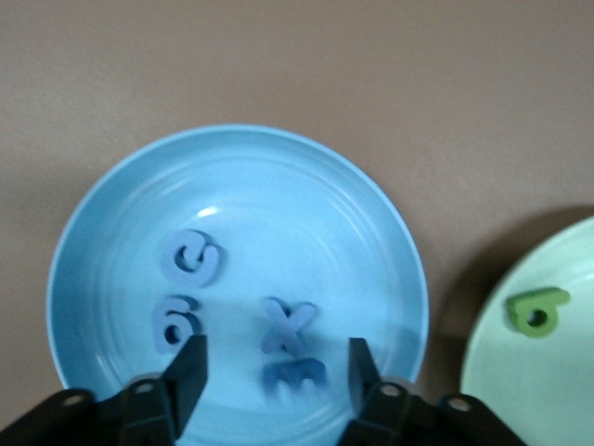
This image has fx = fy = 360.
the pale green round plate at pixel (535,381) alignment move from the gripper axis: right 14.4cm; down 2.9cm
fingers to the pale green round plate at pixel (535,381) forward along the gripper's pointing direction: 3.7cm
